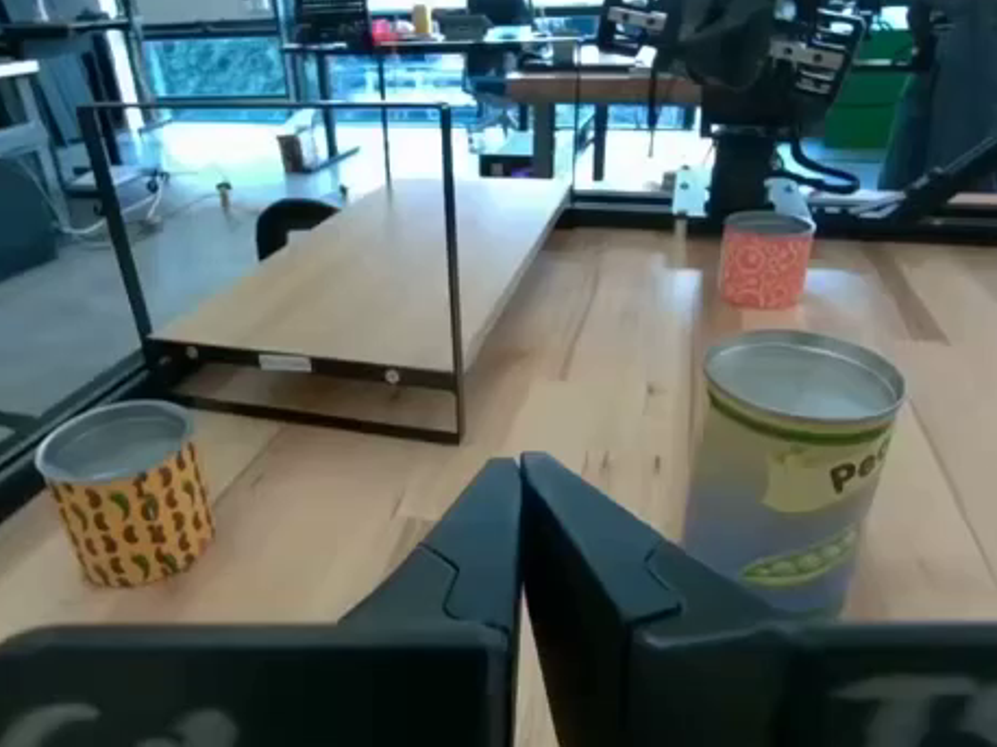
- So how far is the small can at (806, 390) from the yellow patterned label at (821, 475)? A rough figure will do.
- 28mm
